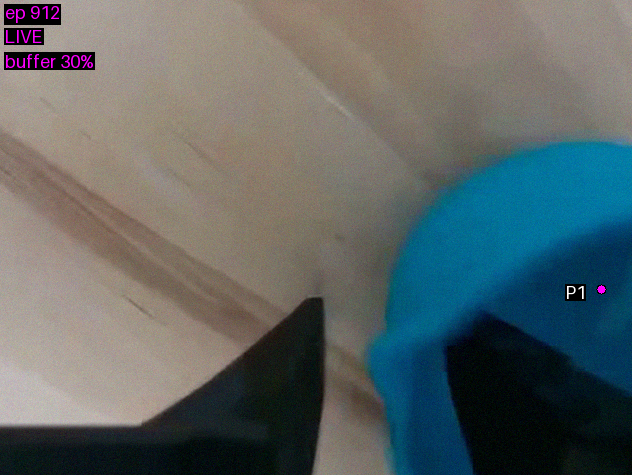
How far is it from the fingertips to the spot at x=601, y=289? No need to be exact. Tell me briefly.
approx 2 in
